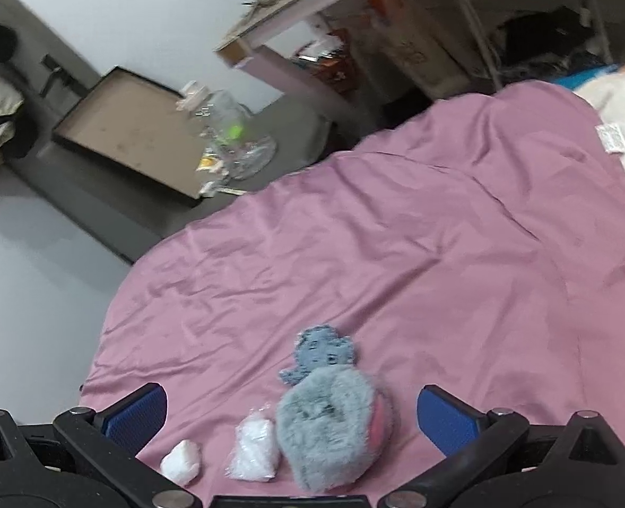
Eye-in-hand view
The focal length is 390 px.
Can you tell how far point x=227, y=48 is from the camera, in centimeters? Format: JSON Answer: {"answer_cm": 47.8}
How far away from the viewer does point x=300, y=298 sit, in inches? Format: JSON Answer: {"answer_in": 16.9}
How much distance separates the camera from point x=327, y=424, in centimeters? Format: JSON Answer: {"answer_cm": 25.1}
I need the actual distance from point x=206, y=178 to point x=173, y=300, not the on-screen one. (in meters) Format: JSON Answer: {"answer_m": 0.377}
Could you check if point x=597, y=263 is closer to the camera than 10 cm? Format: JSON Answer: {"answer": false}
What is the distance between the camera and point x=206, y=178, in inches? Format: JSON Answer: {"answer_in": 34.7}
